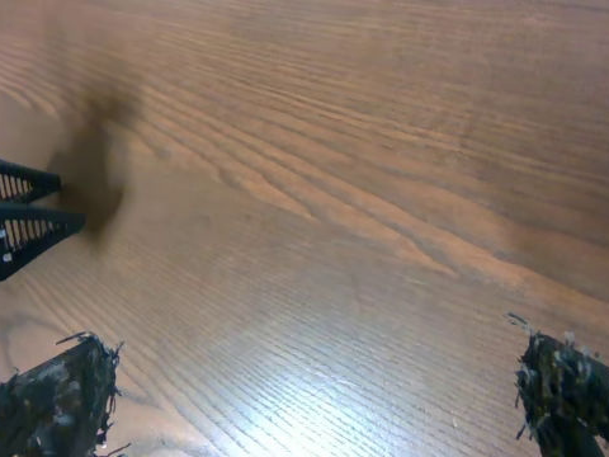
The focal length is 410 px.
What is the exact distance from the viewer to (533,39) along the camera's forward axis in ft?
0.896

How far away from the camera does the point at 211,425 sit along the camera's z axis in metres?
0.299

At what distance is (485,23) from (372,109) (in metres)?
0.098

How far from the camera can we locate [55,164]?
1.443 feet

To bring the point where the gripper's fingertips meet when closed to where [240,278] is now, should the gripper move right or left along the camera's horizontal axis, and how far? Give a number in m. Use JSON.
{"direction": "left", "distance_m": 0.050}

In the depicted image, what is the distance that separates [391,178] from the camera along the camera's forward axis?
0.289 m

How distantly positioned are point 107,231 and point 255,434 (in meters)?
0.229

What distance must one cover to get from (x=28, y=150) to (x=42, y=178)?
8.3 centimetres

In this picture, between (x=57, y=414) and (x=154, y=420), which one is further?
(x=154, y=420)

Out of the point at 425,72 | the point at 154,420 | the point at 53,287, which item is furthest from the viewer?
the point at 53,287

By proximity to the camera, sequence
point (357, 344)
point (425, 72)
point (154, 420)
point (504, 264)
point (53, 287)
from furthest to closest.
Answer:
point (53, 287) > point (154, 420) > point (425, 72) > point (357, 344) > point (504, 264)

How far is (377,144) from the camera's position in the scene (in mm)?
300

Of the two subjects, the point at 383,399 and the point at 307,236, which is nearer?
the point at 383,399

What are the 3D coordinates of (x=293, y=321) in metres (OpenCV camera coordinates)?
(-0.008, 0.066, 0.293)

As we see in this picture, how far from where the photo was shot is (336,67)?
1.079 feet

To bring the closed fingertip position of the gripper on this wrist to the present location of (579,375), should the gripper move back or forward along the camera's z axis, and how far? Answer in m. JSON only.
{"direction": "back", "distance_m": 0.020}

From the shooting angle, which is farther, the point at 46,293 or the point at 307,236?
the point at 46,293

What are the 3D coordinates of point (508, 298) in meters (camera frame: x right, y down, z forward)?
(0.121, 0.042, 0.243)

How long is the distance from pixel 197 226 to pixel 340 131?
0.142m

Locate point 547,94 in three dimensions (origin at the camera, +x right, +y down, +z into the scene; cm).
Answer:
(15.7, -8.6, 26.2)

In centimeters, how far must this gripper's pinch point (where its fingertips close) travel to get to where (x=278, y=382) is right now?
20.6

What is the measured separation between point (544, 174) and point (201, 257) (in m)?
0.254

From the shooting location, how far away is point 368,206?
0.956 ft

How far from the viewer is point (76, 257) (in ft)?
1.293

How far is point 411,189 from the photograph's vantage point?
0.924ft

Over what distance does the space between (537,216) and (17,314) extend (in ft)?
1.526

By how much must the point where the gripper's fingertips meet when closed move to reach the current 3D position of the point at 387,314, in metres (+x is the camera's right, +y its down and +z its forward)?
(0.054, 0.021, 0.174)
